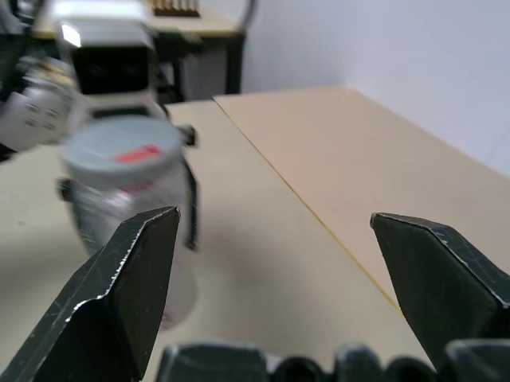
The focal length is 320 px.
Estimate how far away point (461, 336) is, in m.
0.06
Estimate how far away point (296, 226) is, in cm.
42.1
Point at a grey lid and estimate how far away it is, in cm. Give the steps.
Position in the image: (119, 151)
Endpoints: (62, 154), (180, 148)
Apparent size = √((180 − 62)² + (154 − 148)²) = 118 px
Real size ≈ 5.0 cm
Distance = focal length × real size ÷ apparent size = 320 × 5.0 ÷ 118 = 13.6 cm
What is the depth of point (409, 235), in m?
0.08
